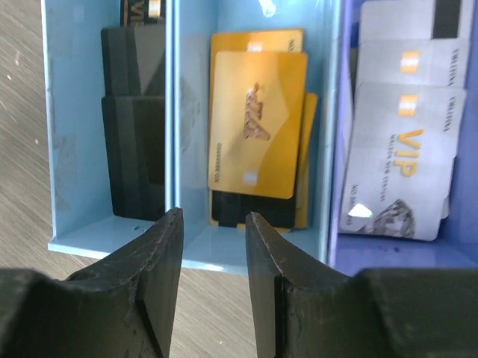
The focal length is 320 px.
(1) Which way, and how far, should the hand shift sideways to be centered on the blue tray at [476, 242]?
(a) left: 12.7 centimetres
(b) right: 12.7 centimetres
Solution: b
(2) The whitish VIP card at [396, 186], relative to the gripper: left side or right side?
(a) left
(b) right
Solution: b
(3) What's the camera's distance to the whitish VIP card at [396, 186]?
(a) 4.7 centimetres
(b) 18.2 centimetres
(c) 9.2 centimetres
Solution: b
